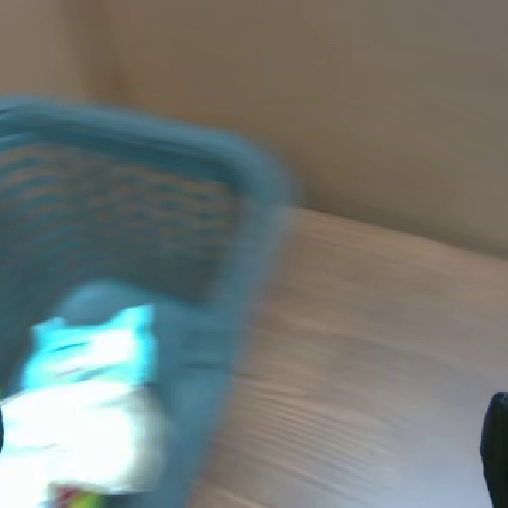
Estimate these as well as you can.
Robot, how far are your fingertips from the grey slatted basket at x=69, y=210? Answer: roughly 431 mm
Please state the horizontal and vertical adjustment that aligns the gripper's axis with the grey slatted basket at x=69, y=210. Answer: 175 mm to the left / 98 mm down
